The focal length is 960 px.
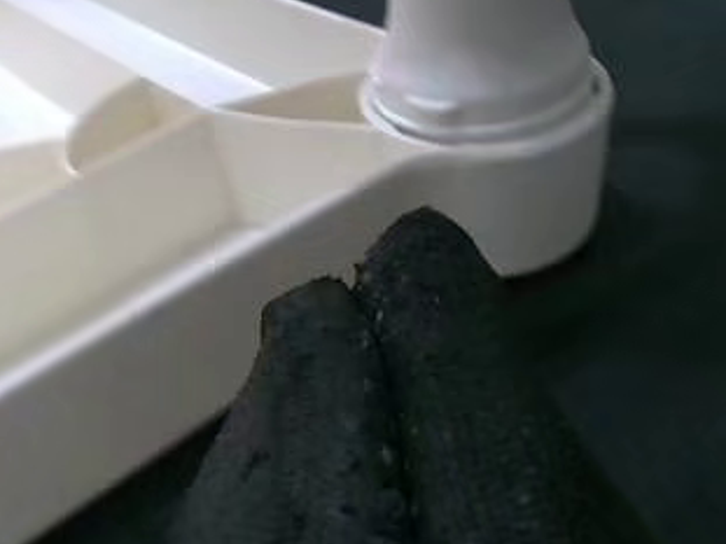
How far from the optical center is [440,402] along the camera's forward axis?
2.68 inches

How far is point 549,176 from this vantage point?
0.215 m

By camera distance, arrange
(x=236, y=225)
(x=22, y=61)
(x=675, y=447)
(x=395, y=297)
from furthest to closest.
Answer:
(x=22, y=61), (x=236, y=225), (x=675, y=447), (x=395, y=297)

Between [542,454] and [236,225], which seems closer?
[542,454]

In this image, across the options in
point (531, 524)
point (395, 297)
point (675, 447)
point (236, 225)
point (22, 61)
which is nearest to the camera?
point (531, 524)

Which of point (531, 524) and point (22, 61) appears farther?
point (22, 61)

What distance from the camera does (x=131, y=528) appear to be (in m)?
0.184

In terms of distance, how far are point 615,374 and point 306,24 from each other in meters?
0.136

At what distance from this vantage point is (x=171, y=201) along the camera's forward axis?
23.5 centimetres

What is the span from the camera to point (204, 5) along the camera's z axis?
0.319 m

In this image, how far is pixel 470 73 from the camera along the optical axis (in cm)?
20.4

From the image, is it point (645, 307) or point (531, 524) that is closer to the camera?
point (531, 524)

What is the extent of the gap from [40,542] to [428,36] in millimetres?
129

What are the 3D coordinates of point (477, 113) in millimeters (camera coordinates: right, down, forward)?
(25, -35, 207)

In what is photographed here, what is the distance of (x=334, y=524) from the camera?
0.060m

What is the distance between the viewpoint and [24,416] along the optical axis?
17.8cm

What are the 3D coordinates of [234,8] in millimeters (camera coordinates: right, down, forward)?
(-42, -86, 303)

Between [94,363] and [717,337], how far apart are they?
0.130m

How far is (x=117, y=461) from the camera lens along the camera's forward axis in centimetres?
19.4

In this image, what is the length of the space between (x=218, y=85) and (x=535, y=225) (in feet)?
0.469

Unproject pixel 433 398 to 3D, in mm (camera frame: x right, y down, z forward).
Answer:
(5, 9, 69)

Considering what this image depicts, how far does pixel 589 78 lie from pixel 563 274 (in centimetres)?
4.6

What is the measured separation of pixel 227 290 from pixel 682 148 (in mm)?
138
